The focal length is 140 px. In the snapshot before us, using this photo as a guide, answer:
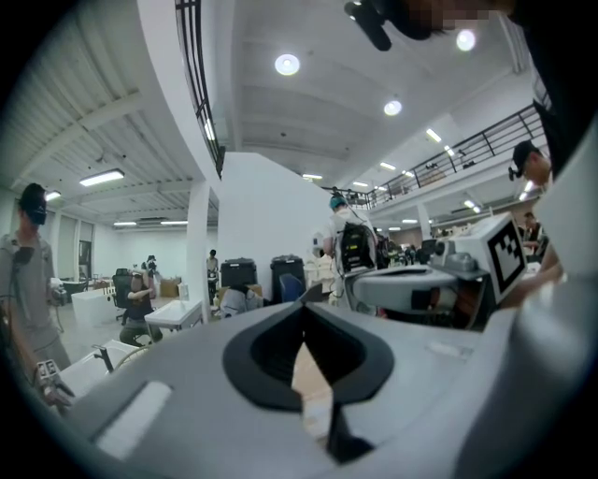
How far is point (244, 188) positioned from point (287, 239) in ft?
4.938

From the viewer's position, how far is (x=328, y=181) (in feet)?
27.957

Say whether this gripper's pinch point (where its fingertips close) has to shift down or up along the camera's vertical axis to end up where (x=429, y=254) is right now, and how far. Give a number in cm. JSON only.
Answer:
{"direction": "down", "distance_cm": 32.6}

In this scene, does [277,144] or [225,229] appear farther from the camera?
[277,144]

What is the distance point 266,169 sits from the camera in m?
3.236

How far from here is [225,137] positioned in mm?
4369

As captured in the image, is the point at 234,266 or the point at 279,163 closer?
the point at 234,266

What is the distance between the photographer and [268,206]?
3104mm

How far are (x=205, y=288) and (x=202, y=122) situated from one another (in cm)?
266.8

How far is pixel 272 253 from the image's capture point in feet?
9.700

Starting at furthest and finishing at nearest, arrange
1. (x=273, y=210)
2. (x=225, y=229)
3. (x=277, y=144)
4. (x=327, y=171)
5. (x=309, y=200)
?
(x=327, y=171) → (x=277, y=144) → (x=309, y=200) → (x=273, y=210) → (x=225, y=229)

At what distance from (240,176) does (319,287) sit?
2.940m

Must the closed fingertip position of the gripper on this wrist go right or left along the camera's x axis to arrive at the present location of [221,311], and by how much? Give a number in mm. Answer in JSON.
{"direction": "left", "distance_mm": 762}

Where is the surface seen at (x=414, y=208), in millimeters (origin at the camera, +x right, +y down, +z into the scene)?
(4166, -906, 4248)

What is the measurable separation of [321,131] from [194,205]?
5.626 meters

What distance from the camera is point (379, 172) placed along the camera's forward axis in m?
7.301

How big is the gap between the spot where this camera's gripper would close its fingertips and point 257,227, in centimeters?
297.8

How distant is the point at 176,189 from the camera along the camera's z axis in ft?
6.963

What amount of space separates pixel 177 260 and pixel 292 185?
4.901 meters

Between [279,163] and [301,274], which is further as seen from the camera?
[279,163]

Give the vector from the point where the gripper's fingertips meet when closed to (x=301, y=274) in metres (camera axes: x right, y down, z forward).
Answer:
(0.021, 0.644, 2.198)

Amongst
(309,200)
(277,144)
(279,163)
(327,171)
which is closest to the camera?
(309,200)

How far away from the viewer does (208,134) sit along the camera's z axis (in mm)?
2224

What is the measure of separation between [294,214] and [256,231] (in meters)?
0.975

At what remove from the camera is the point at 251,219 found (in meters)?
2.929

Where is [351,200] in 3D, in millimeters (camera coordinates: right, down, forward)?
(2426, -1512, 6243)

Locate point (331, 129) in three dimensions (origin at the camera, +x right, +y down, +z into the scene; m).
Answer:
(1.306, -4.287, 4.989)
